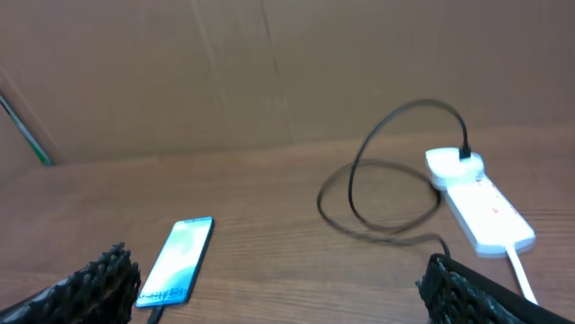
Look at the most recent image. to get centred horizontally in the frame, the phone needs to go right.
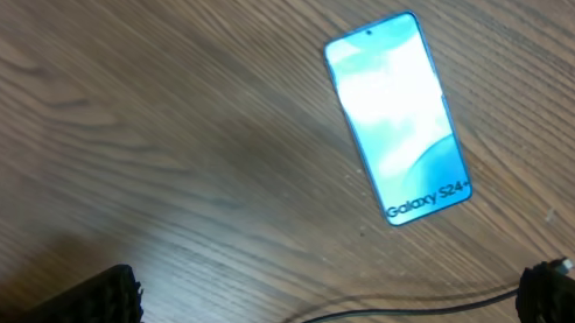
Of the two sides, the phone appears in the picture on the right.
